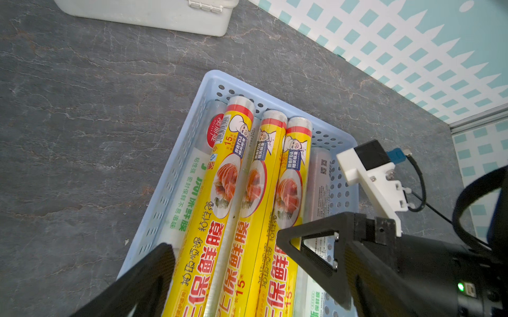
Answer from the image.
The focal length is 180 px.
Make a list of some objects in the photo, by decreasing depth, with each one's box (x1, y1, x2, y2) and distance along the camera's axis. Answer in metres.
white cling film roll: [294, 147, 332, 317]; 0.270 m
light blue plastic basket: [118, 70, 359, 277]; 0.241 m
white cling film roll: [157, 100, 226, 257]; 0.195 m
yellow cling film roll: [256, 117, 312, 317]; 0.180 m
yellow cling film roll: [216, 110, 287, 317]; 0.173 m
yellow cling film roll: [162, 96, 255, 317]; 0.161 m

